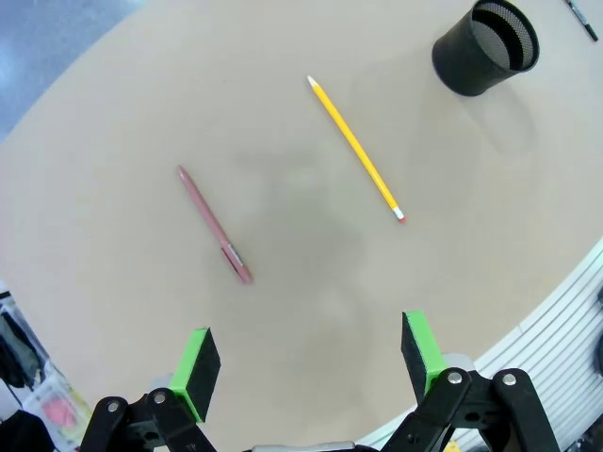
The z-distance from the camera to pixel (194, 265) is 35.7 centimeters.
Along the camera's viewing axis, the brown pen at (215, 227) is 35.1 centimeters out.
In this image, the depth of the pencil at (357, 150) is roughly 34.4 centimeters.
The depth of pixel (418, 415) is 8.1 centimeters.
Measured from the camera, pixel (187, 94) is 33.7 centimeters away.
